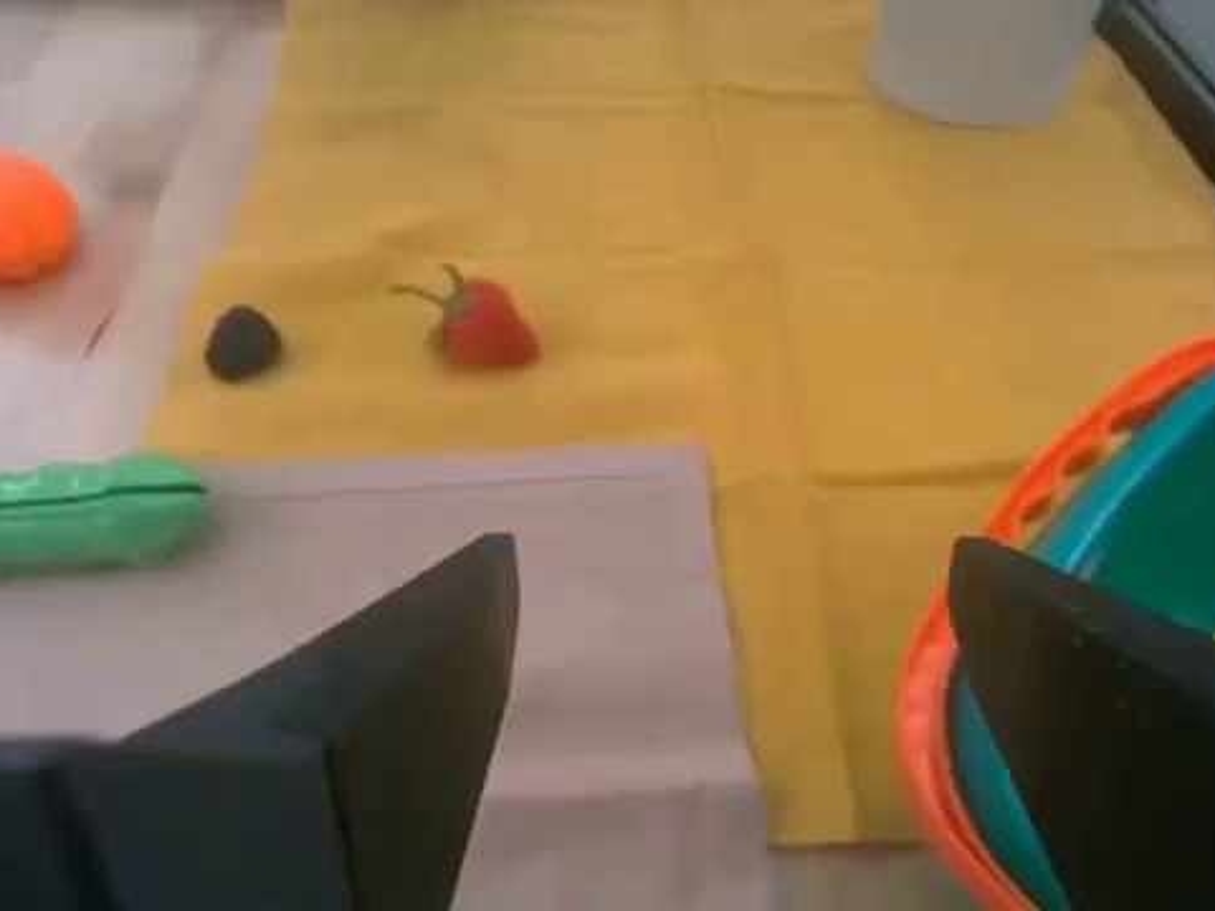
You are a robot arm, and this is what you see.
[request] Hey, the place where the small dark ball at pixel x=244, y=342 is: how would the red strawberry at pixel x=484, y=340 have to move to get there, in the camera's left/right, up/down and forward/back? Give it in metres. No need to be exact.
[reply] Left by 0.09 meters; down by 0.00 meters; forward by 0.00 meters.
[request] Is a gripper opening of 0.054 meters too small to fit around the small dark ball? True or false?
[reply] False.
